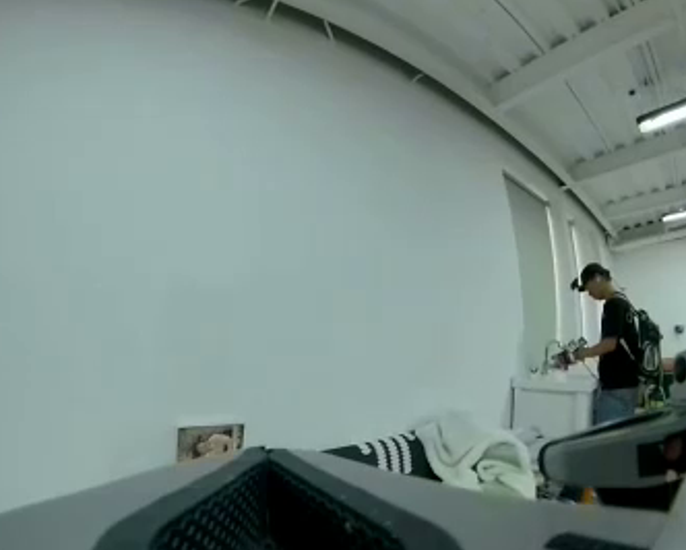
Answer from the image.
What's the depth of pixel (503,135) in this frame? (in meters) Return JSON. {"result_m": 2.58}
pixel (441,44) or pixel (257,362) nearer to camera
Return JSON. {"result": "pixel (257,362)"}
How far off is pixel (527,230) from whoever took this picture? (in meters) Return JSON. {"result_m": 2.46}
Is pixel (279,240) nearer the camera than pixel (461,319) is? Return JSON. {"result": true}
Pixel (170,125) is how far from the camera? (in meters) Return JSON. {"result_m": 0.94}
Give an estimate of the distance between pixel (279,240) and pixel (257,362). (in meters) Return JSON. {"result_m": 0.45}
